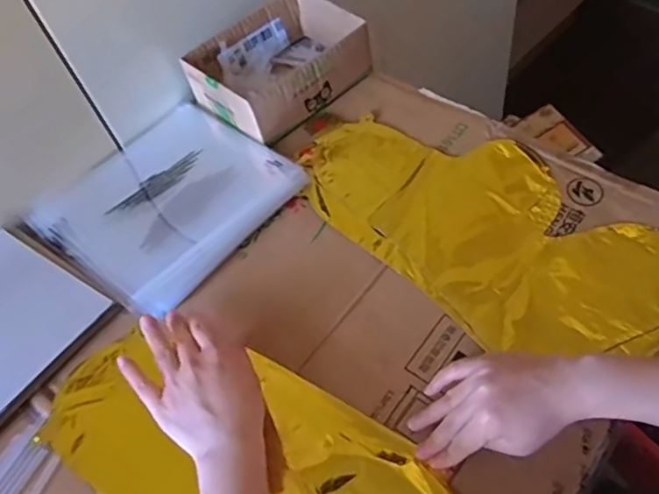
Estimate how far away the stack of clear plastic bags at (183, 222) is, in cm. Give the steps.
Edge pixels: (90, 280), (245, 134)
Physical size ≈ 22.5 cm
Size in the image = √((245 − 90)² + (280 − 134)²) = 213 px
Focal length ≈ 590 px
Depth = focal length × physical size / size in the image = 590 × 22.5 / 213 = 62.3 cm
